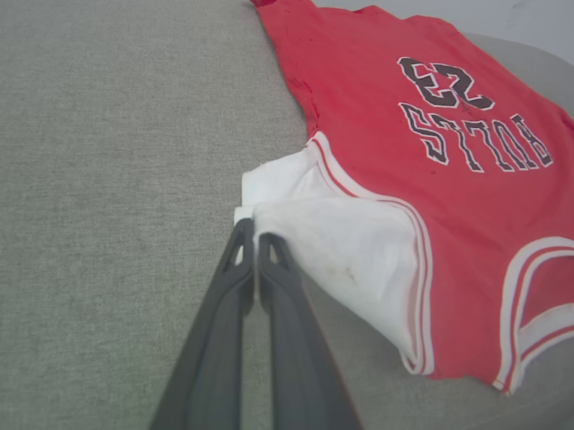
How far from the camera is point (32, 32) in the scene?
227mm

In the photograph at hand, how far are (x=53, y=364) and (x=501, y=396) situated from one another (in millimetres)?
235

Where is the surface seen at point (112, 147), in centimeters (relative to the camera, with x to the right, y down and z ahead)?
(-11.2, -4.4, 17.9)

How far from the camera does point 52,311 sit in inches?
5.15

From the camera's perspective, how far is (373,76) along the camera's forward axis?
0.950 ft

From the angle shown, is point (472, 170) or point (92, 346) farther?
point (472, 170)

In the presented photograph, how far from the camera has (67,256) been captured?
5.63 inches

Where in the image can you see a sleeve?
(341, 251)

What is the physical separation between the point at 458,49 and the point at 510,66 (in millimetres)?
84

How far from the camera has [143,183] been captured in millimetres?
172

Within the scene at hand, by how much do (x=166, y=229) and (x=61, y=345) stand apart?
7.2cm

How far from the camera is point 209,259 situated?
16.0 cm

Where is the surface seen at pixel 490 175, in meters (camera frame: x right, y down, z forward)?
(0.169, -0.033, 0.249)

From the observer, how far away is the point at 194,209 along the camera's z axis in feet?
0.561

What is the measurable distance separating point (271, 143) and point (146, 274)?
0.120m

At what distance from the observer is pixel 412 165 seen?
0.757ft

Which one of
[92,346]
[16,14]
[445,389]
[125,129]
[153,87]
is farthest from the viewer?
[16,14]

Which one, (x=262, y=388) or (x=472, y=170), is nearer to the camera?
(x=262, y=388)
